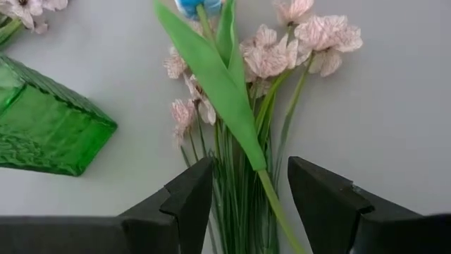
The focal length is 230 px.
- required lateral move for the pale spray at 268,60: right
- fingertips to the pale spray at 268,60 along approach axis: 0.05 m
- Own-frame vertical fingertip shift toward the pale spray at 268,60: up
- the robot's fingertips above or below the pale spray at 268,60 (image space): below
